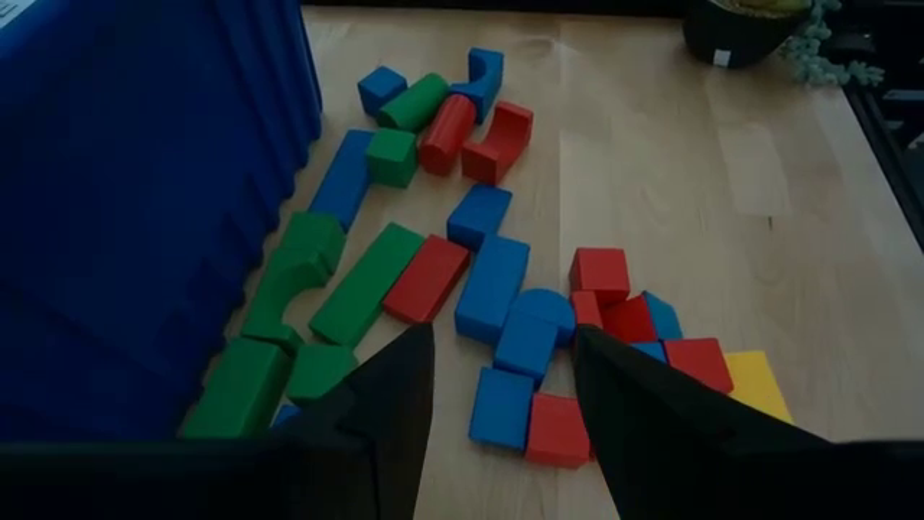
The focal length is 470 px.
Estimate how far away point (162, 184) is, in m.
0.209
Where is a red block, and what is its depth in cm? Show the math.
Position in the image: (422, 289)
Edges: (402, 320), (450, 243)
Span in pixels = √((450 − 402)² + (320 − 243)²) = 91 px
Physical span ≈ 6.1 cm
Distance = focal length × physical span ÷ span in pixels = 470 × 6.1 ÷ 91 = 31.5 cm
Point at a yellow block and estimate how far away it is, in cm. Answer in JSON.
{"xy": [755, 390], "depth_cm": 25.5}
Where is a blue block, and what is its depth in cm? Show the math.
Position in the image: (498, 425)
Edges: (495, 443), (509, 372)
Span in pixels = √((509 − 495)² + (443 − 372)²) = 72 px
Physical span ≈ 3.7 cm
Distance = focal length × physical span ÷ span in pixels = 470 × 3.7 ÷ 72 = 24.2 cm
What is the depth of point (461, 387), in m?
0.276
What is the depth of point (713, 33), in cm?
40.1
